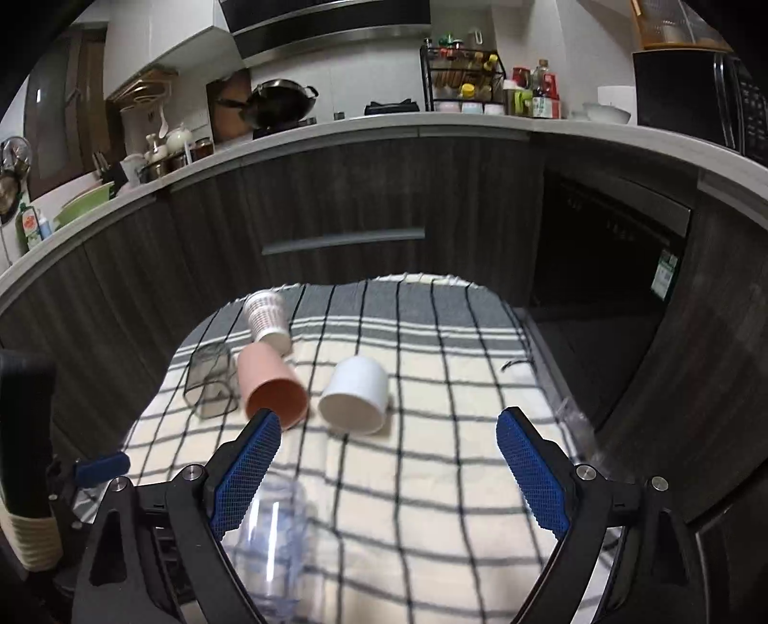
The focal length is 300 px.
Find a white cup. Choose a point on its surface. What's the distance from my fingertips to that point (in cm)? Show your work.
Where the fingertips would meet: pixel (390, 411), depth: about 12.9 cm
White cup: pixel (355, 397), depth: about 27.0 cm
Forward = object depth - fingertip depth = 27.0 - 12.9 = 14.1 cm
Right of the fingertips: about -3.2 cm
Down from the fingertips: about 2.7 cm
Total distance = sqrt(forward^2 + right^2 + down^2) = sqrt(14.1^2 + (-3.2)^2 + 2.7^2) = 14.7 cm
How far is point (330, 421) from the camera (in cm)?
29.9
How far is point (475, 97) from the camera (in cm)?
90.3
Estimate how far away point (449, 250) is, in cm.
100.0
